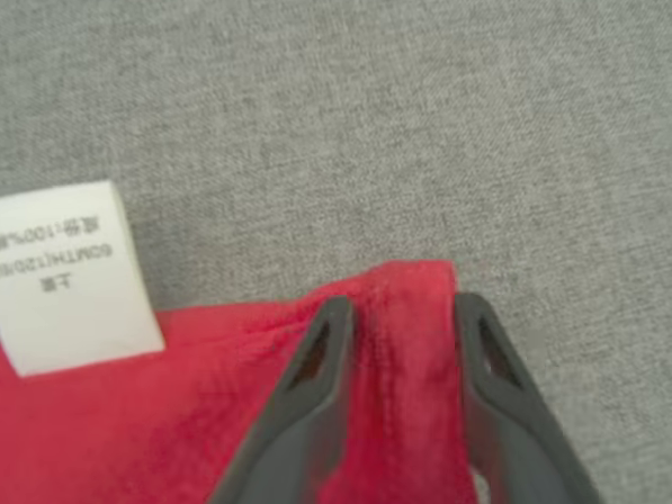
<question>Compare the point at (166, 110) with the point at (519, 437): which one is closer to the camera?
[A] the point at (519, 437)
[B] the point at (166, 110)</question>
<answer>A</answer>
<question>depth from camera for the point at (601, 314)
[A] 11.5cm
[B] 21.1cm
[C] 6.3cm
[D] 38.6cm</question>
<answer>A</answer>
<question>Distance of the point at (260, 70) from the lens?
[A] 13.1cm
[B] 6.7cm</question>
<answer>A</answer>
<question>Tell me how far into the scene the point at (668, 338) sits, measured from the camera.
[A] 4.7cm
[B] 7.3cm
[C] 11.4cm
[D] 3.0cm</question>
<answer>C</answer>
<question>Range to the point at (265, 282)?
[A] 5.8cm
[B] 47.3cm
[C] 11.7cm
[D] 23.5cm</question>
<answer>C</answer>
